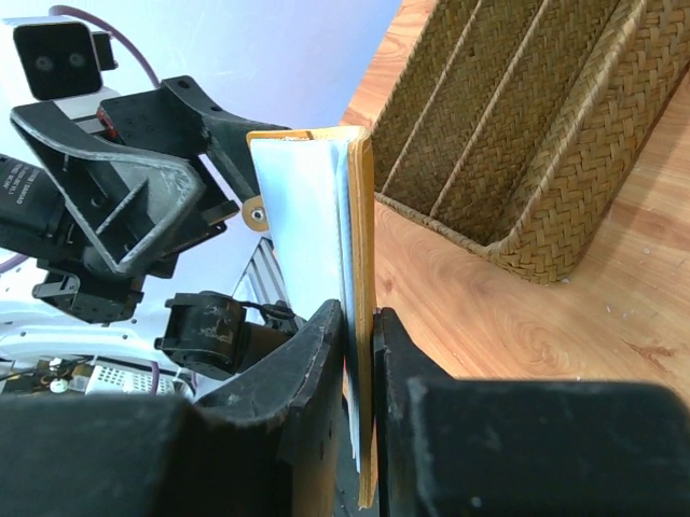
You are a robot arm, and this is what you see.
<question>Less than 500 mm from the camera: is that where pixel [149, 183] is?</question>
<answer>Yes.</answer>
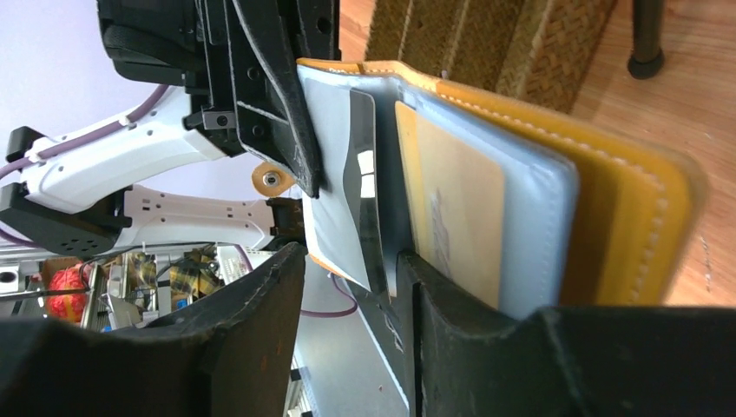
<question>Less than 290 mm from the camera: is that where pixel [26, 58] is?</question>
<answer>No.</answer>
